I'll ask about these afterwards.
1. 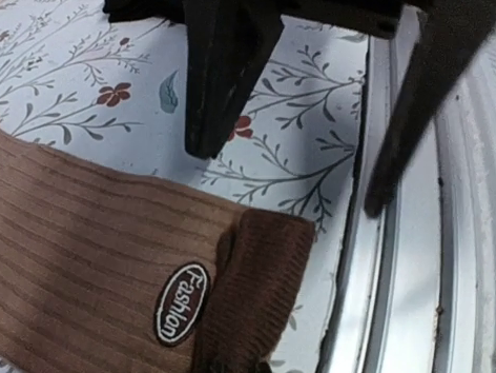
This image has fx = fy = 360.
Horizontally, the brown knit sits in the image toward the left.
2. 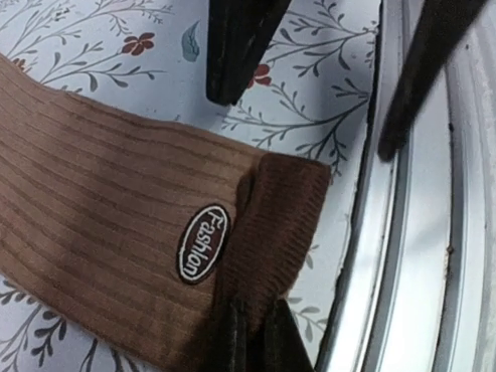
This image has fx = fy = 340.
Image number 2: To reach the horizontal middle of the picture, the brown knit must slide right.
